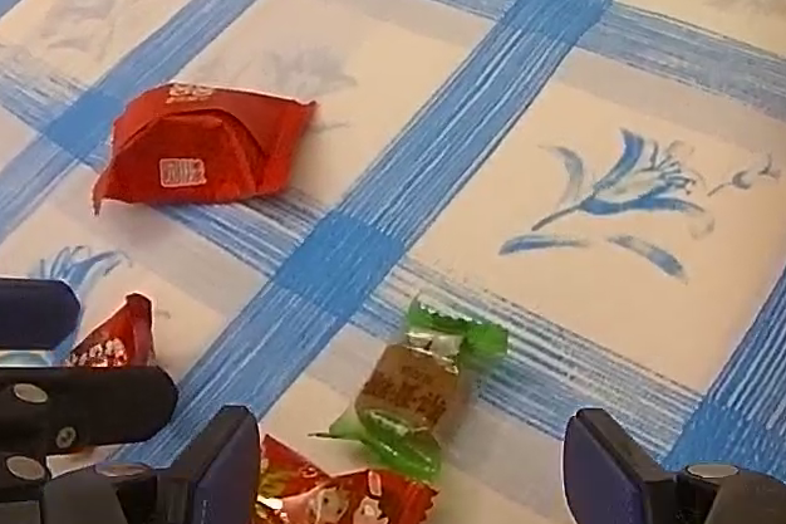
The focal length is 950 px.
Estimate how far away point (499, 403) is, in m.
0.21
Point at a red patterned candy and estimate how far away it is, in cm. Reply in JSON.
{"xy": [338, 523], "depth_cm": 18.7}
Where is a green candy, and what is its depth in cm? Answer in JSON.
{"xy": [413, 385], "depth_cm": 20.7}
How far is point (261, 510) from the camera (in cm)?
19.3
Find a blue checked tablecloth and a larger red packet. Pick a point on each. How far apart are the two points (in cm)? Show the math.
Blue checked tablecloth: pixel (664, 39), depth ~ 27.6 cm
Larger red packet: pixel (200, 146), depth ~ 26.9 cm
Difference across the image ~ 14.2 cm
Depth difference = 27.6 - 26.9 = 0.7 cm
Distance = sqrt(difference across the image**2 + depth difference**2) = sqrt(14.2**2 + 0.7**2) = 14.2 cm
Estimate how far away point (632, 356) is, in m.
0.21
